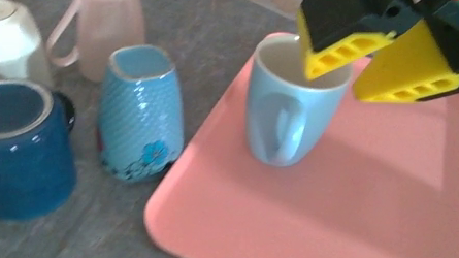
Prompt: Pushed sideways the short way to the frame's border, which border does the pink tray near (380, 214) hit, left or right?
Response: Right

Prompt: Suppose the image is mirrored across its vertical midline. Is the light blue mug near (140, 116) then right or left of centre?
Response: Right

